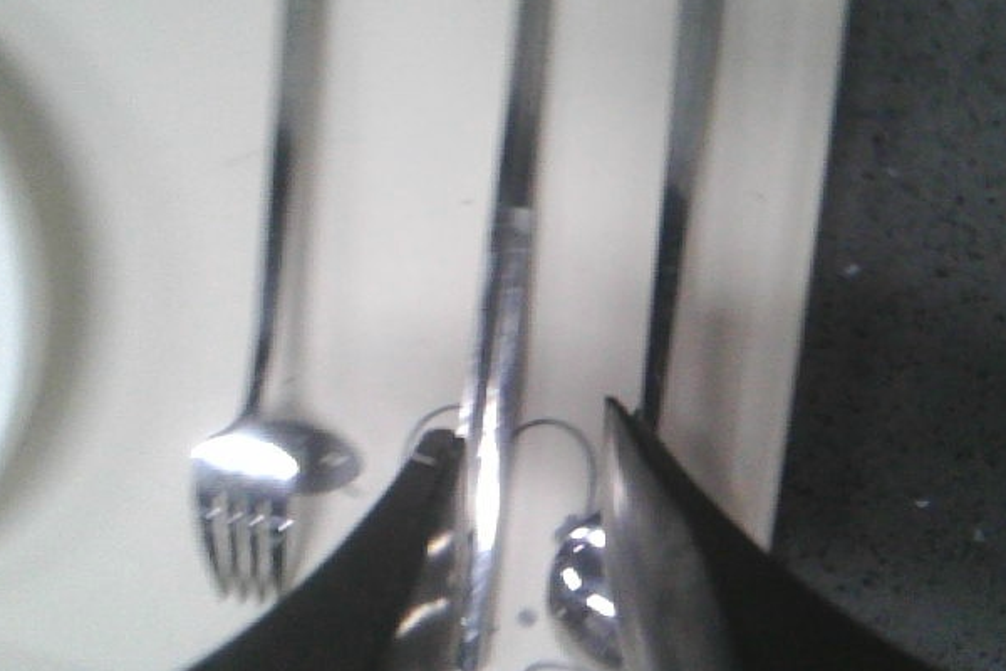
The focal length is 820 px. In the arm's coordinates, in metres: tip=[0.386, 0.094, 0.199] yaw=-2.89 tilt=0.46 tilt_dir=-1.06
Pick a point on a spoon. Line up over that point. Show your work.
Spoon: pixel (579, 587)
Going straight down, the gripper lands at: (585, 421)
Gap right in the image ≈ -0.003 m
Gap up in the image ≈ -0.039 m
Image right, in the arm's axes = (cos(yaw), sin(yaw)) = (cos(-2.89), sin(-2.89)) = (-0.969, -0.249)
Image up, in the arm's axes = (-sin(yaw), cos(yaw)) = (0.249, -0.969)
Move = gap right × image right + gap up × image up = -0.003 × (-0.969, -0.249) + (-0.039) × (0.249, -0.969) = (-0.007, 0.039) m
Target = tip + move = (0.386, 0.094) + (-0.007, 0.039) = (0.379, 0.133) m
Distance to move = √((-0.007)² + 0.039²) = 0.040 m
Lined up before moving (within 0.02 m)? 0.040 ≥ 0.02, so no
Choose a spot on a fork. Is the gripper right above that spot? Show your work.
Fork: pixel (247, 467)
Going straight down, the gripper lands at: (585, 421)
Gap right in the image ≈ -0.081 m
Gap up in the image ≈ -0.008 m
Image right, in the arm's axes = (cos(yaw), sin(yaw)) = (cos(-2.89), sin(-2.89)) = (-0.969, -0.249)
Image up, in the arm's axes = (-sin(yaw), cos(yaw)) = (0.249, -0.969)
Move = gap right × image right + gap up × image up = -0.081 × (-0.969, -0.249) + (-0.008) × (0.249, -0.969) = (0.076, 0.028) m
Target = tip + move = (0.386, 0.094) + (0.076, 0.028) = (0.462, 0.122) m
Distance to move = √(0.076² + 0.028²) = 0.081 m
Lined up (within 0.02 m)? 0.081 ≥ 0.02, so no
